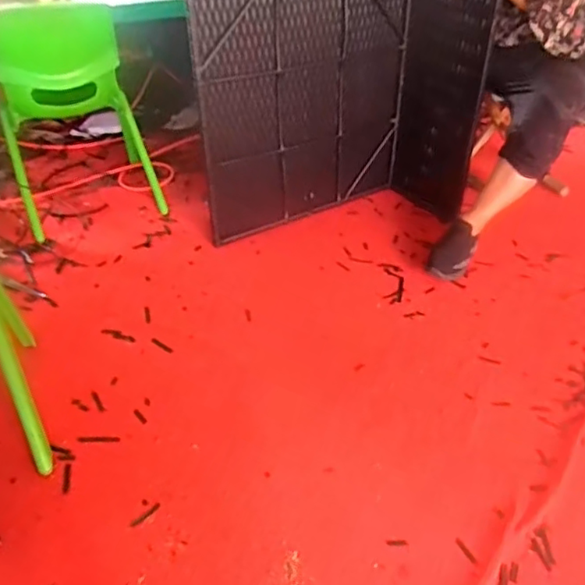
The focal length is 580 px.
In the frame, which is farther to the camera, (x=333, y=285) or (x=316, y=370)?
(x=333, y=285)

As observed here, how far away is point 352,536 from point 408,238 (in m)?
0.920

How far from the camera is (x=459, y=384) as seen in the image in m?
1.146

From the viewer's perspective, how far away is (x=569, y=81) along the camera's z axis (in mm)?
1306

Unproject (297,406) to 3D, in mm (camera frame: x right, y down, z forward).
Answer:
(10, 220, 1106)

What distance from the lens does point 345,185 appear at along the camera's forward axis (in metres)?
1.710

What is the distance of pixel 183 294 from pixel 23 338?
354mm

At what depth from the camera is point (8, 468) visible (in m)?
1.010

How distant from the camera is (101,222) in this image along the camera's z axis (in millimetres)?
1668

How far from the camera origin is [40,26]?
1.354m

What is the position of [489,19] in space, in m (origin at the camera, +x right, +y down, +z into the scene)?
(0.451, -0.620, 1.338)

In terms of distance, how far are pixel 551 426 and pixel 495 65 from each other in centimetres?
96.9

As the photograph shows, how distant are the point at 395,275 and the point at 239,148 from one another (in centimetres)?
49.9

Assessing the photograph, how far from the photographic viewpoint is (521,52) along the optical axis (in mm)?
1452

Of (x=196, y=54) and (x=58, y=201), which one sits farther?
(x=58, y=201)

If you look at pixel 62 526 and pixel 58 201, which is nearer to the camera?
pixel 62 526

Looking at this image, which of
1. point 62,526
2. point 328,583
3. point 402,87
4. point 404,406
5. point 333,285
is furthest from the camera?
point 402,87

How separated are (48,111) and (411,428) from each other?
123.8 centimetres

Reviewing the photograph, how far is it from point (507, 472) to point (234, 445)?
485mm

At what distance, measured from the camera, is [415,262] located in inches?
59.08

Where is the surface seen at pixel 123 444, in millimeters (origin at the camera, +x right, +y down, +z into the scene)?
(-302, 275, 1046)

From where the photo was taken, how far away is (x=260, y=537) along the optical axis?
892 millimetres

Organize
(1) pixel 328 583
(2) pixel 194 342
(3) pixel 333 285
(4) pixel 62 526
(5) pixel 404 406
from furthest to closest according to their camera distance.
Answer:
1. (3) pixel 333 285
2. (2) pixel 194 342
3. (5) pixel 404 406
4. (4) pixel 62 526
5. (1) pixel 328 583
